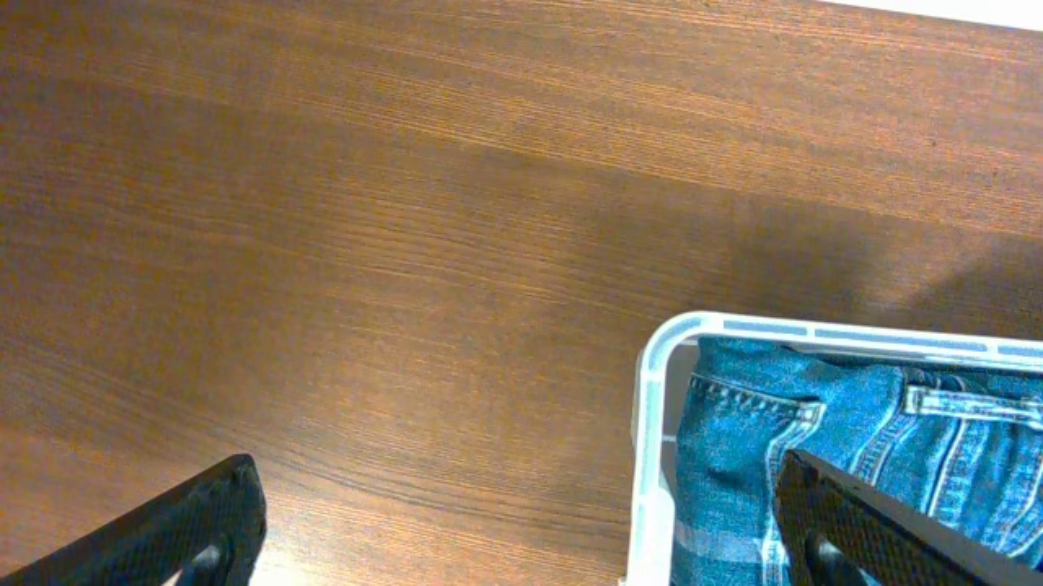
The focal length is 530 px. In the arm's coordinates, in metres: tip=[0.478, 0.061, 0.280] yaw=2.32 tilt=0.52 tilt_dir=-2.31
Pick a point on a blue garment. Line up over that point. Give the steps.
Blue garment: pixel (932, 433)
Spot straight below the gripper: (541, 367)
Offset right in the image: about 0.198 m
Offset up in the image: about -0.024 m
Image right, in the arm's axes = (cos(yaw), sin(yaw)) = (cos(2.32), sin(2.32)) = (-0.681, 0.732)
Image up, in the arm's axes = (-sin(yaw), cos(yaw)) = (-0.732, -0.681)
Move = offset right * image right + offset up * image up = 0.198 * (-0.681, 0.732) + (-0.024) * (-0.732, -0.681) = (-0.117, 0.161) m
Target = tip + move = (0.478, 0.061) + (-0.117, 0.161) = (0.361, 0.222) m
Length of the move = sqrt((-0.117)^2 + 0.161^2) = 0.199 m
Already lined up (within 0.02 m)? 0.199 >= 0.02, so no
